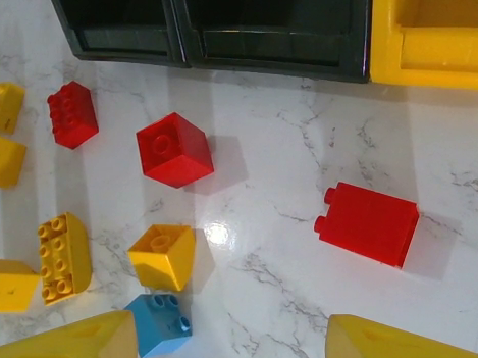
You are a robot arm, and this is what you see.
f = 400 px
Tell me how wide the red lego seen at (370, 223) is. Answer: 4.0 centimetres.
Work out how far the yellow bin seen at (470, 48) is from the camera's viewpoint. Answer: 18.2 centimetres.
